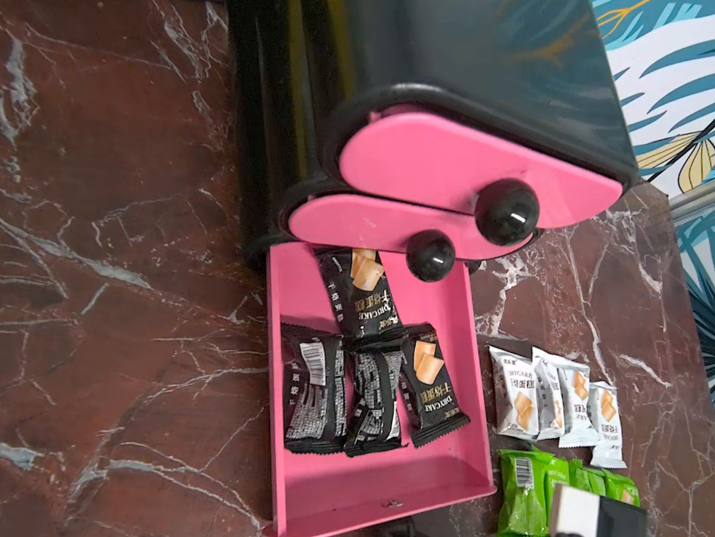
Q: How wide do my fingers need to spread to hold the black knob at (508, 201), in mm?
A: about 30 millimetres
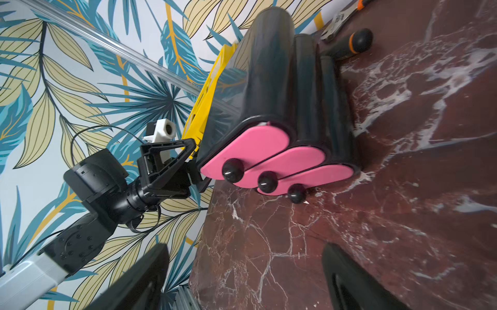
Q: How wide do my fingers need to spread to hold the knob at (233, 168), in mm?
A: about 28 millimetres
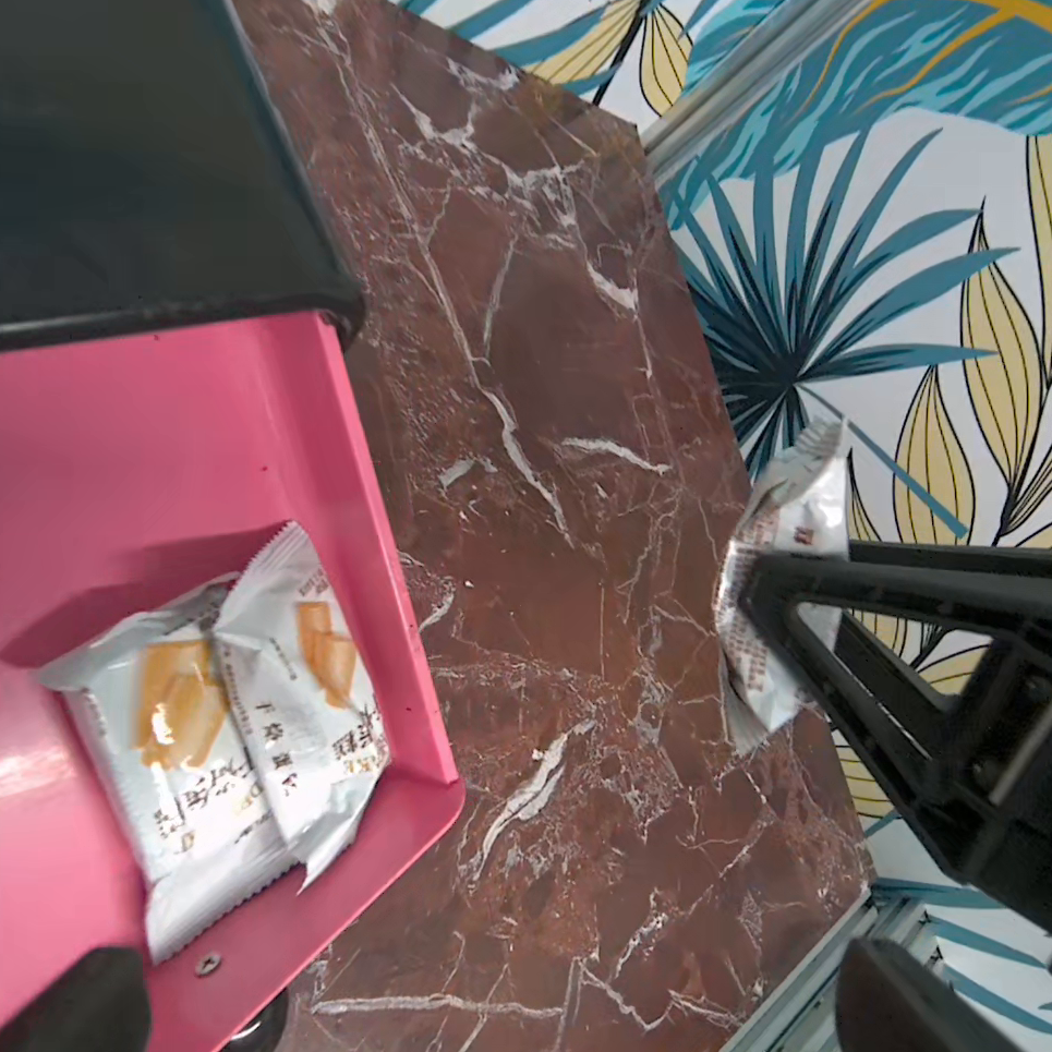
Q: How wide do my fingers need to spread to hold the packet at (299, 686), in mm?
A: about 39 millimetres
